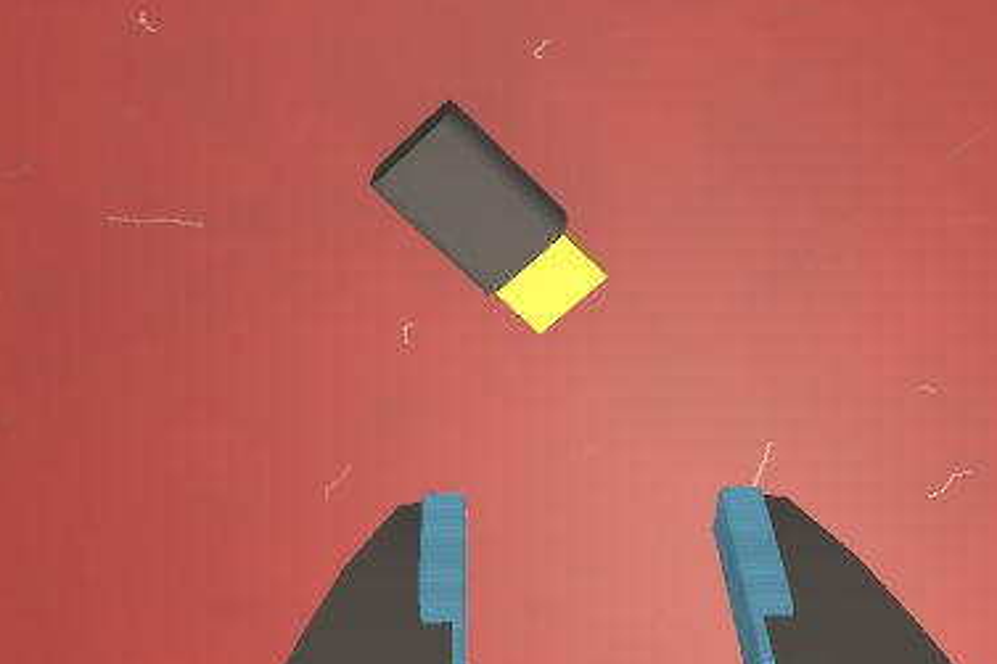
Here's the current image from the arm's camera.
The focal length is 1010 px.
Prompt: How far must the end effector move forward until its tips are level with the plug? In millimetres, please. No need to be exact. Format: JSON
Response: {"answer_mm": 94}

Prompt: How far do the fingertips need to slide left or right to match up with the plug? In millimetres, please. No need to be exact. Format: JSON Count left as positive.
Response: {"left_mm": 12}

